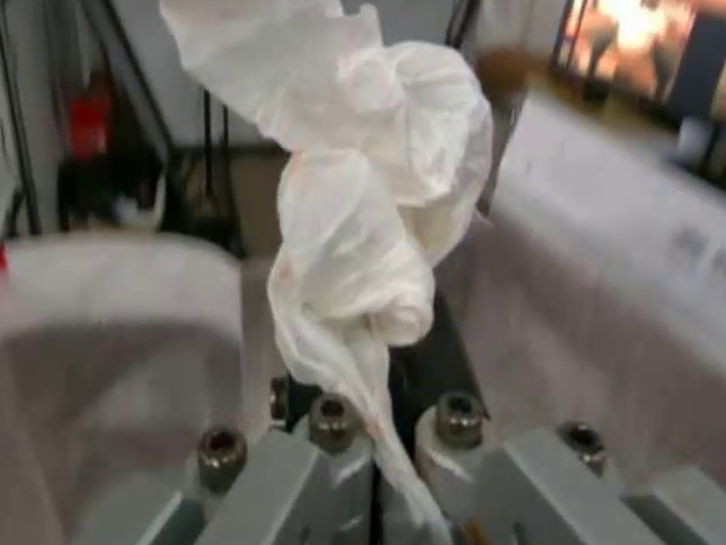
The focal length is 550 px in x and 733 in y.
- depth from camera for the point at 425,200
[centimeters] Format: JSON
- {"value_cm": 12.8}
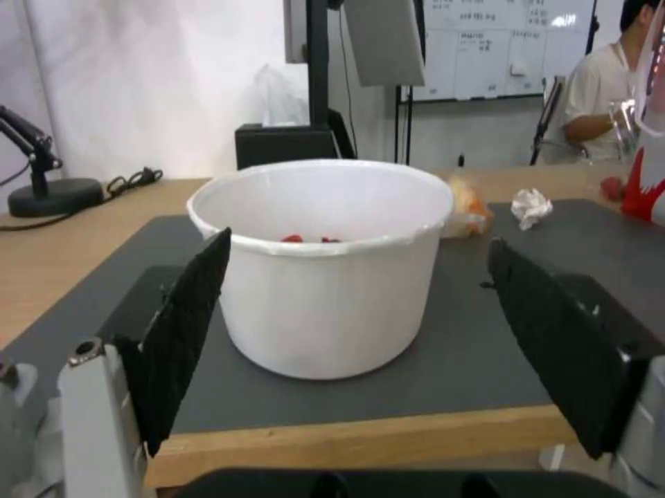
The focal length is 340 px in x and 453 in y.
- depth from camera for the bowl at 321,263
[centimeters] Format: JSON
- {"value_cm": 21.6}
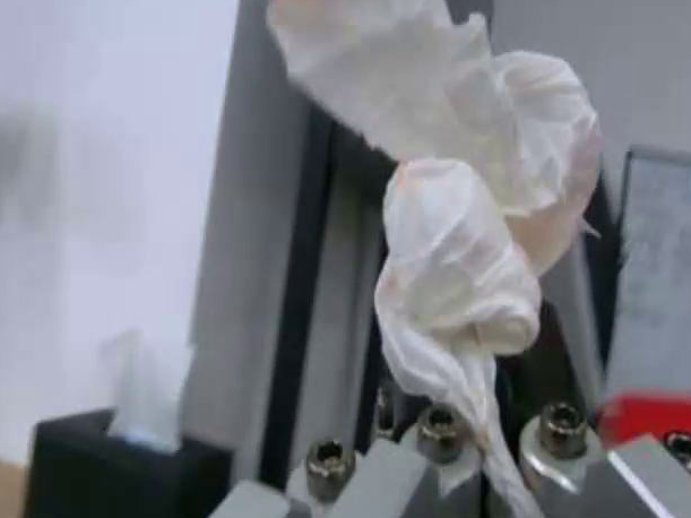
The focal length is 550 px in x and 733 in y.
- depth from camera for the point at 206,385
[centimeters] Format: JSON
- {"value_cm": 83.5}
